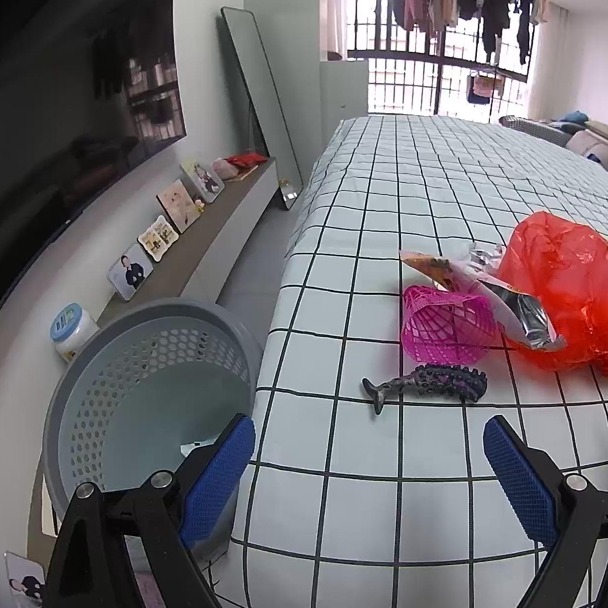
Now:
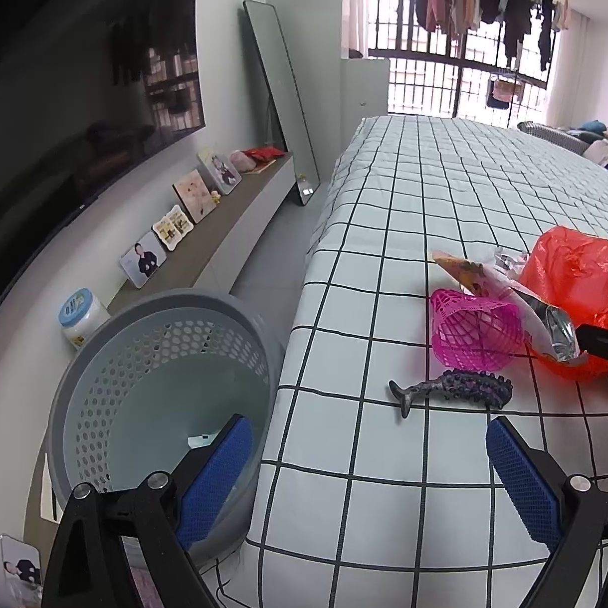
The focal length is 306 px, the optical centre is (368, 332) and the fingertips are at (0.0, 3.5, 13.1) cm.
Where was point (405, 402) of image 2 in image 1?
[378, 399]
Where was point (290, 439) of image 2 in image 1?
[268, 439]
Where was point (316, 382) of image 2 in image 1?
[292, 382]
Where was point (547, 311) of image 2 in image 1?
[519, 300]
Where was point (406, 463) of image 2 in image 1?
[382, 458]
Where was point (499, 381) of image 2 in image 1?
[473, 374]
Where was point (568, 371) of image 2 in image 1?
[545, 361]
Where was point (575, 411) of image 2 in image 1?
[555, 401]
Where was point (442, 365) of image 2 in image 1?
[414, 361]
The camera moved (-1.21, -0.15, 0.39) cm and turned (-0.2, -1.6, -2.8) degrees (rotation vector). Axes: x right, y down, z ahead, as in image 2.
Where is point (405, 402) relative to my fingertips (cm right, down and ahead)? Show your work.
Same point in image 1: (378, 399)
Lens distortion: small
With the camera's turn undone = (378, 399) rotated by (0.2, 1.6, 2.8) degrees = (383, 399)
Parallax in x = 383 − 405 = -22 px
Pixels from centre = 383 − 368 = 15 px
Depth = (focal length × move right − pixels from centre × move ahead) ÷ parallax = (306 × (-1.21) − 15 × 0.39) ÷ (-22) = (-370.26 − 5.85) ÷ (-22) = -376.11 ÷ (-22) = 17.1 cm
Right of the camera = (x − centre x) × depth ÷ focal length = (405 − 368) × 17.1 ÷ 306 = 2.1 cm
Down from the camera = (y − centre y) × depth ÷ focal length = (402 − 332) × 17.1 ÷ 306 = 3.9 cm
Offset = (right, down, depth) − fingertips = (2.1, 3.9, 17.1) − (0.0, 3.5, 13.1) = (2.1, 0.4, 4.0) cm
Between the fingers? no
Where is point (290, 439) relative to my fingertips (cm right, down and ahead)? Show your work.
Same point in image 1: (268, 439)
Lens distortion: too large to triangulate
Depth ≈ 15.7 cm
Right of the camera ≈ -4.3 cm
Down from the camera ≈ 5.9 cm
Offset = (right, down, depth) − fingertips = (-4.3, 5.9, 15.7) − (0.0, 3.5, 13.1) = (-4.3, 2.4, 2.6) cm
Between the fingers? no
